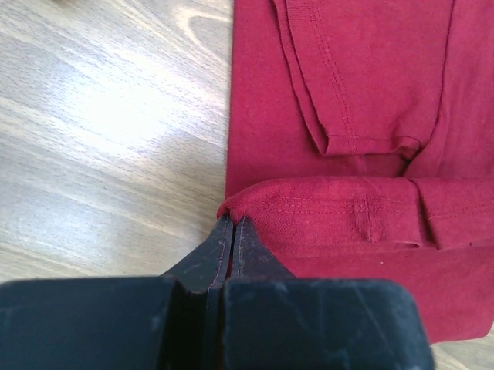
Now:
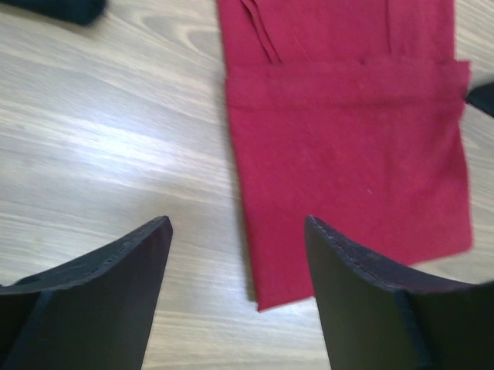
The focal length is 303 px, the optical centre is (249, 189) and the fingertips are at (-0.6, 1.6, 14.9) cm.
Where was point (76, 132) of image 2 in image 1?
[22, 123]
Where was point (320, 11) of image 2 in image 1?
[365, 22]
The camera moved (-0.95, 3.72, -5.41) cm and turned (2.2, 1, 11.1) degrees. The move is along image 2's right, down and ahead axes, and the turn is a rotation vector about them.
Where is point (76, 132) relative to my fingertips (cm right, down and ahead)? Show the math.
Same point in image 1: (22, 123)
Lens distortion: small
With the camera's turn undone = (22, 123) rotated by (-2.2, -1, -11.1) degrees = (7, 180)
Shift in x = 7 - 76 = -69 px
Pixels from centre = 7 - 249 = -242 px
Depth = (focal length * move right - pixels from centre * move ahead) / shift = (303 * (-0.95) - (-242) * (-5.41)) / (-69) = (-287.85 - 1309.22) / (-69) = -1597.07 / (-69) = 23.1 cm
Right of the camera = (x - centre x) * depth / focal length = (76 - 249) * 23.1 / 303 = -13.2 cm
Down from the camera = (y - centre y) * depth / focal length = (132 - 189) * 23.1 / 303 = -4.3 cm
From the fingertips = (right, down, depth) - fingertips = (-13.2, -4.3, 23.1) - (-0.6, 1.6, 14.9) = (-12.6, -5.9, 8.2) cm
Between the fingers? no
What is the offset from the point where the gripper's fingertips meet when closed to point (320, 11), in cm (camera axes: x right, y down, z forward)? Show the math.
Same point in image 1: (365, 22)
Lens distortion: small
With the camera's turn undone = (365, 22) rotated by (-2.2, -1, -11.1) degrees = (324, 20)
Shift in y = 20 - 11 = 9 px, too small to triangulate
Estimated depth ~ 27.6 cm
Right of the camera ~ 6.6 cm
Down from the camera ~ -16.5 cm
From the fingertips = (right, down, depth) - fingertips = (6.6, -16.5, 27.6) - (-0.6, 1.6, 14.9) = (7.2, -18.1, 12.7) cm
Between the fingers? no
